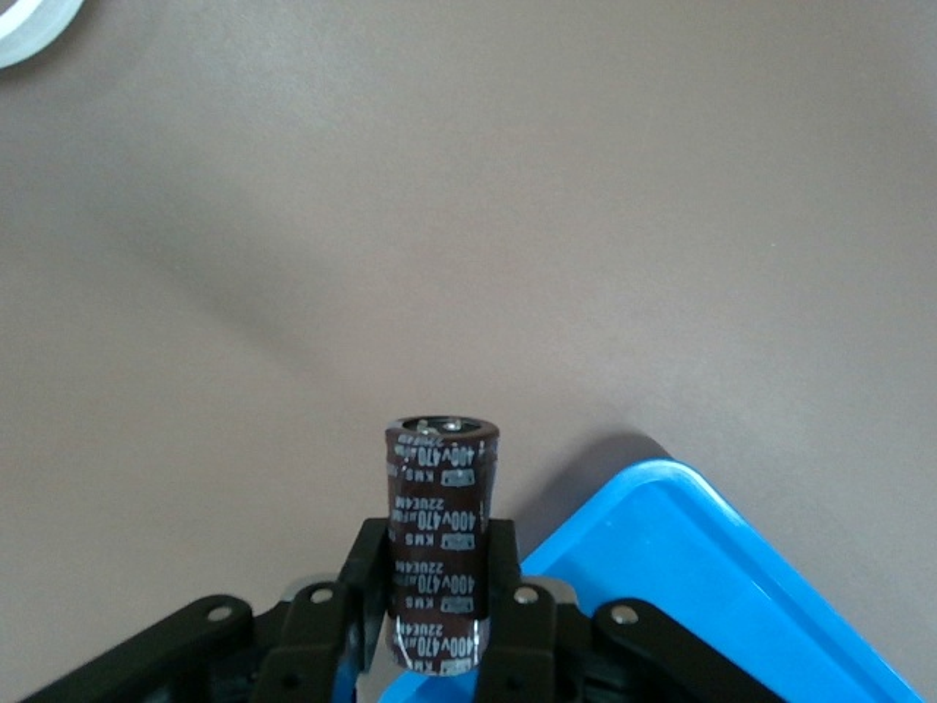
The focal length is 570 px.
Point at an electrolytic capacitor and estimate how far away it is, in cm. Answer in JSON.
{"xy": [439, 541], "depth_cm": 14.3}
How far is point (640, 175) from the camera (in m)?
0.325
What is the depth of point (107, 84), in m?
0.298
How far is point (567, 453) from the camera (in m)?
0.357
